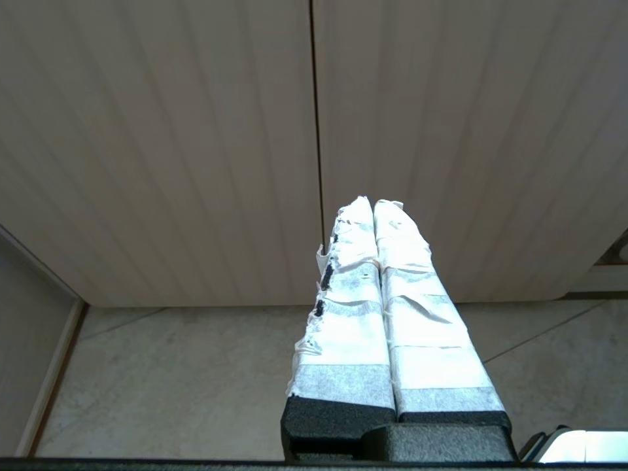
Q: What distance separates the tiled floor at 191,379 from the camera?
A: The picture puts the tiled floor at 191,379 at a depth of 730 mm.
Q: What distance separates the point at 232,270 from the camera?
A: The picture puts the point at 232,270 at a depth of 651 mm.
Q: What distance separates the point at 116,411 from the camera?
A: The picture puts the point at 116,411 at a depth of 704 mm.
